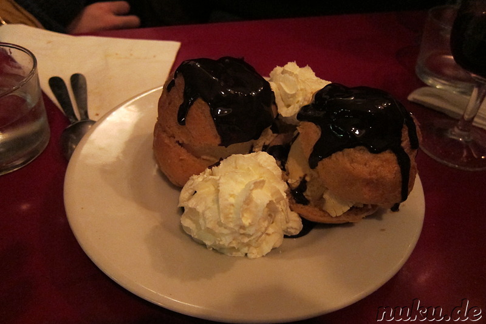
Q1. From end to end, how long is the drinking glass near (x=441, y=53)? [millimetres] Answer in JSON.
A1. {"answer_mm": 89}

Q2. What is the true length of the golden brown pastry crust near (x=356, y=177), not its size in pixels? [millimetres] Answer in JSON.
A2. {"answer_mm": 77}

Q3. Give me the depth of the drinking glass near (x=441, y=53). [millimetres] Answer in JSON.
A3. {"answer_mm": 555}

